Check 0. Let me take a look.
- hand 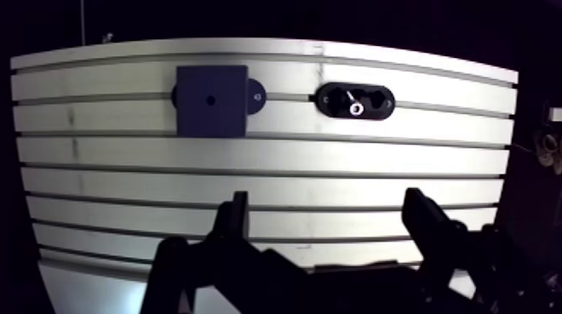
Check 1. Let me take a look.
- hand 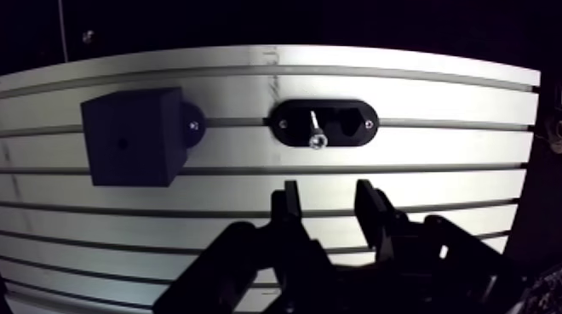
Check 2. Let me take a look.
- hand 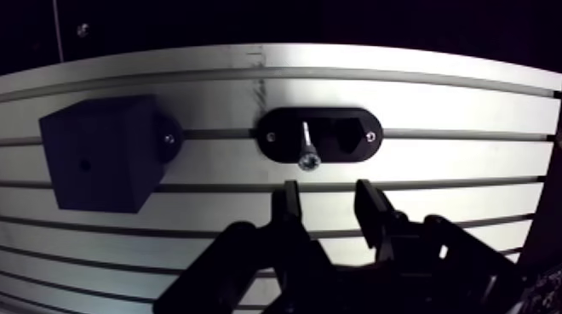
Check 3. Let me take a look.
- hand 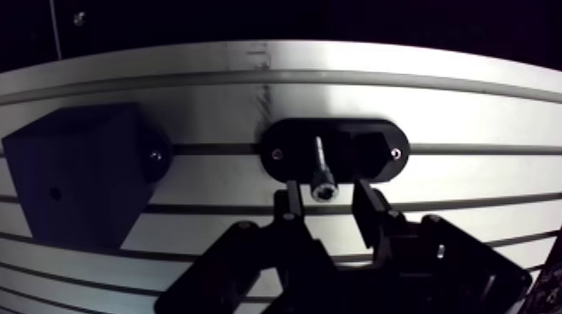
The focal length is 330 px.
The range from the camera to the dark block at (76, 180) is 16 cm.
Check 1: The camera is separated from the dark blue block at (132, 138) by 24 cm.
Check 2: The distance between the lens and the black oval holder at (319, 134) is 26 cm.
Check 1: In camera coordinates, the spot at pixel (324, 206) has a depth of 34 cm.
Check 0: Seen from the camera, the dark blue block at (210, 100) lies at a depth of 34 cm.
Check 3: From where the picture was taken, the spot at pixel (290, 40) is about 20 cm away.
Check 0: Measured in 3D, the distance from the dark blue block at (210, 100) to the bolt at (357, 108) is 16 cm.
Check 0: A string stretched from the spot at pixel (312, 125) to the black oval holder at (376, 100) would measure 9 cm.
